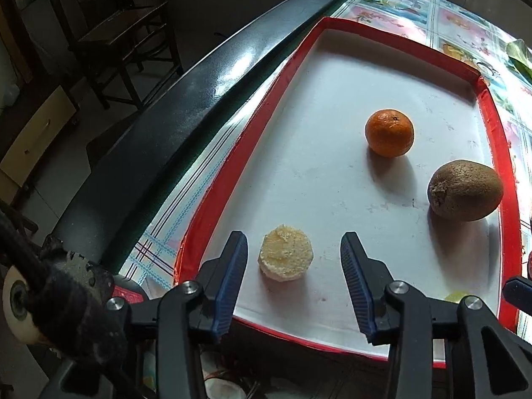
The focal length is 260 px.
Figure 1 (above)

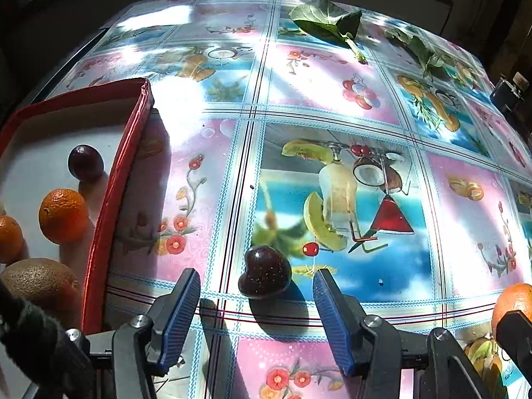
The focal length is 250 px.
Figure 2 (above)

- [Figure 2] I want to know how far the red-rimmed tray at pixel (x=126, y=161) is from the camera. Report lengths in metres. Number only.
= 0.13
